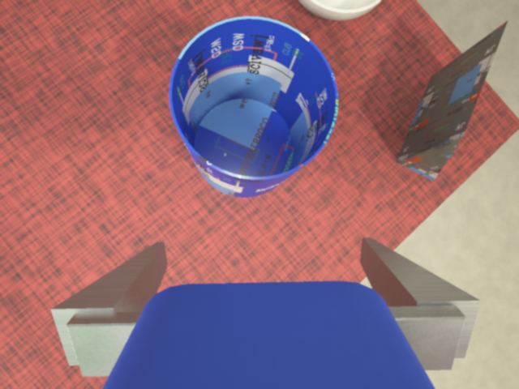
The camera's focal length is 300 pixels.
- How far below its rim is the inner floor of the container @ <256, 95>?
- 0.148m
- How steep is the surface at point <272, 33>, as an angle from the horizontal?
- 90 degrees
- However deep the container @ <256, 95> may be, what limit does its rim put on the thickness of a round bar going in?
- 0.125m
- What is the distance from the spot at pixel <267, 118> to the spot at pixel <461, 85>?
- 0.220m
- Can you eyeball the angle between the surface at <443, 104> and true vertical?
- 0 degrees
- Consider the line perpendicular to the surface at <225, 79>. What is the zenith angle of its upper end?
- 90 degrees
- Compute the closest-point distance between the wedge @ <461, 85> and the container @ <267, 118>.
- 0.138m
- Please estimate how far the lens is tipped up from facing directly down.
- 9 degrees
